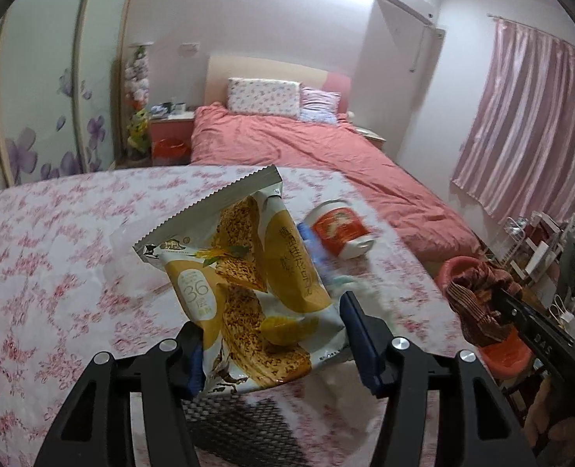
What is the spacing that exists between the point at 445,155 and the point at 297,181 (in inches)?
108.14

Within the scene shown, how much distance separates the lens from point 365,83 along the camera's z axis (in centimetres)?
226.3

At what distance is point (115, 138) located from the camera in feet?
5.720

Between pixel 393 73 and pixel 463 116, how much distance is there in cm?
97.9

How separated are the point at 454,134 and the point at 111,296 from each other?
10.308 feet

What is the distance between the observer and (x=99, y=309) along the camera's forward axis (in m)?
0.180

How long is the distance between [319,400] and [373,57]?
9.888 ft

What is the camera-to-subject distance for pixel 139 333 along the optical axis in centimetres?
17.7

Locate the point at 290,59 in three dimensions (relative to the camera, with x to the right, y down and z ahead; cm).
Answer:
(3.6, -171.6, 191.8)

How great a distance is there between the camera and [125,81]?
1.430 m

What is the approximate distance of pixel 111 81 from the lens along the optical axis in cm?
136.2

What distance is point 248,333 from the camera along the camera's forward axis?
0.091m

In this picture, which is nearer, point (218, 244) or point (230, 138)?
point (218, 244)

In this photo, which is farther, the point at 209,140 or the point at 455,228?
the point at 209,140

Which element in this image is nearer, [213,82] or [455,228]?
[455,228]

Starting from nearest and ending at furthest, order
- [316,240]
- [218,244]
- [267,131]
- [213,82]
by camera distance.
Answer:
[218,244], [316,240], [267,131], [213,82]

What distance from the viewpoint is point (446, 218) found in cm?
110.1

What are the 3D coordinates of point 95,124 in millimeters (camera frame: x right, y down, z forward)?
(-1476, -852, 1268)

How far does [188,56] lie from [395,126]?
8.466 feet

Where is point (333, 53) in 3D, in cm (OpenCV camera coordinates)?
(47.5, -187.5, 196.5)

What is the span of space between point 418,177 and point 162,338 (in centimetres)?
326.9

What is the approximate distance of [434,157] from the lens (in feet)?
8.110

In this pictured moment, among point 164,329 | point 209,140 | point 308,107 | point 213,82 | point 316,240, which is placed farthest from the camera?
point 308,107
